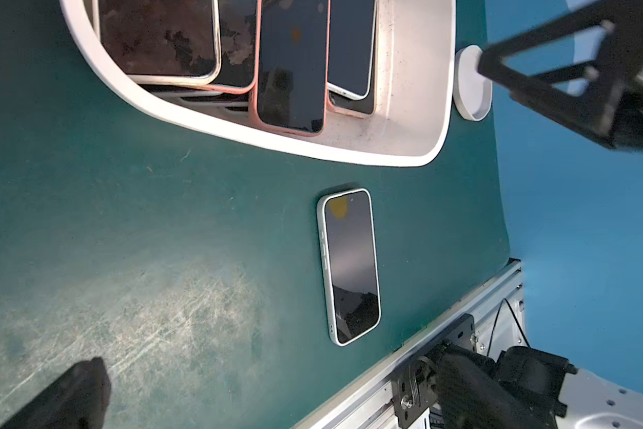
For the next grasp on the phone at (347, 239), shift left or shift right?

Right.

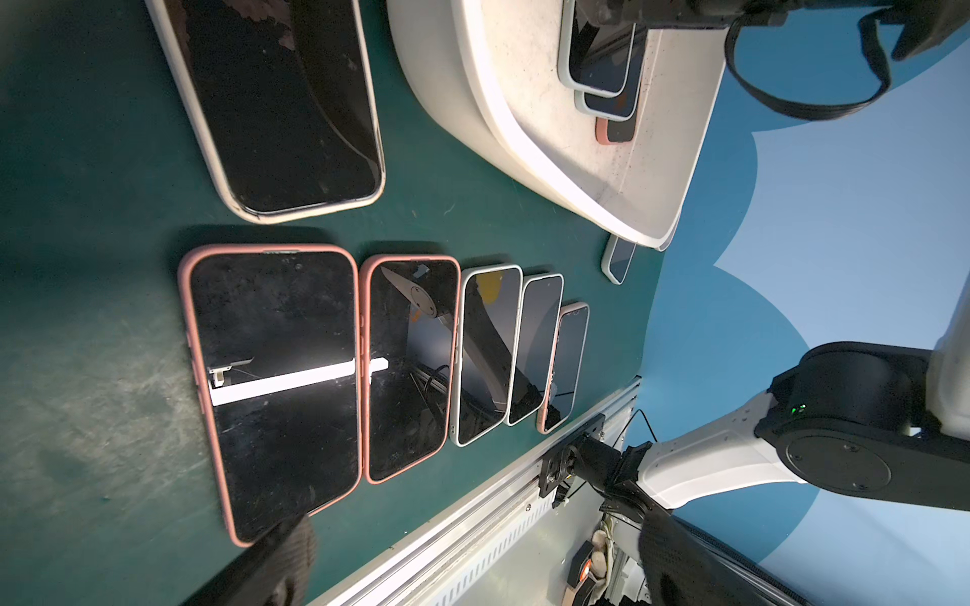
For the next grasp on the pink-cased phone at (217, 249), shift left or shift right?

Left.

